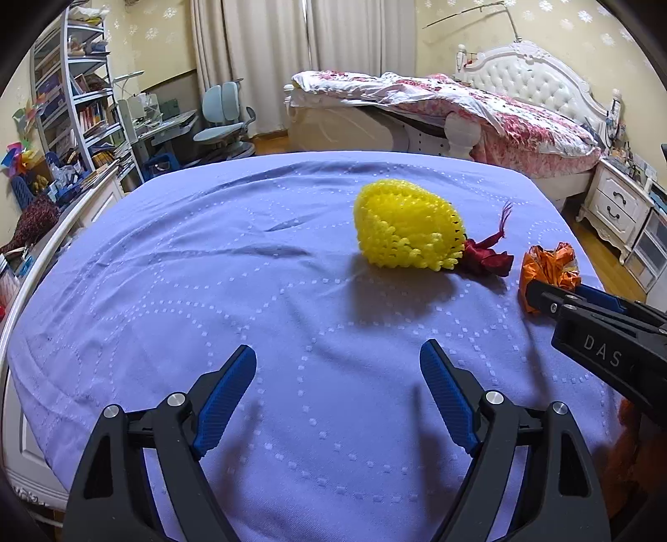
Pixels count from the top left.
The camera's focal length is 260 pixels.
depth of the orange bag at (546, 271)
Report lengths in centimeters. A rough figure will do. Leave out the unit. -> 13
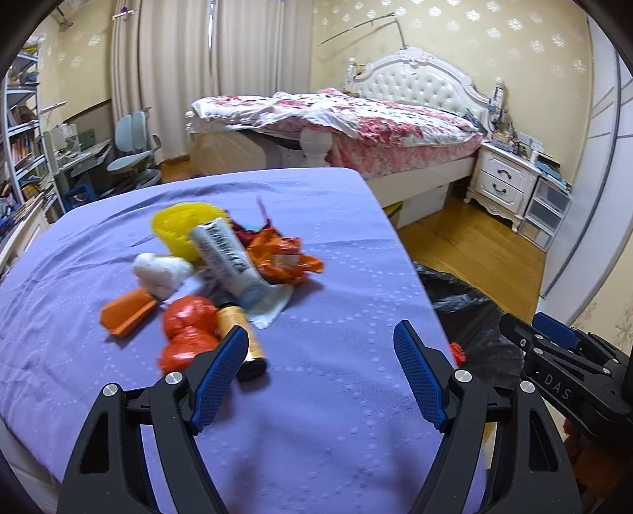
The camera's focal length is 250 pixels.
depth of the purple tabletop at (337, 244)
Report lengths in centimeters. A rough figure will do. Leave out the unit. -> 26
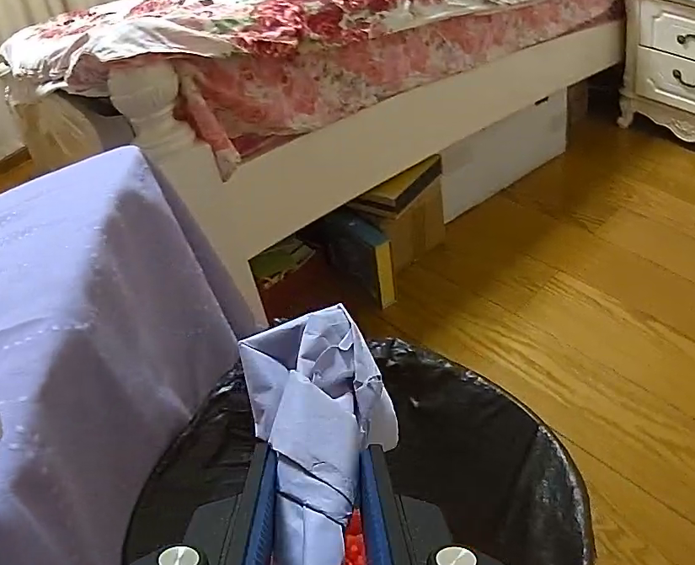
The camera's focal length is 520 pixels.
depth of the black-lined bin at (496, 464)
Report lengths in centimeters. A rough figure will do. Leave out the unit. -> 30
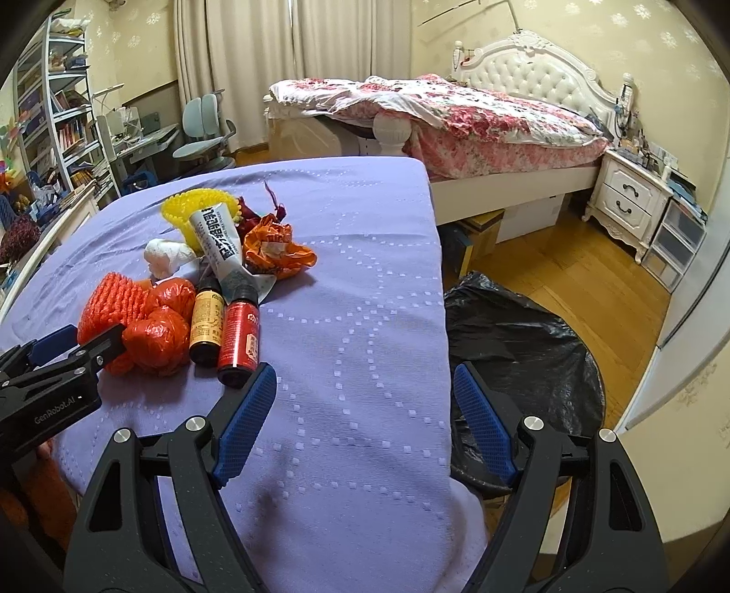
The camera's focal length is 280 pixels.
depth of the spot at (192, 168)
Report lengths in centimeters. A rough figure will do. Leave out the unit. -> 213
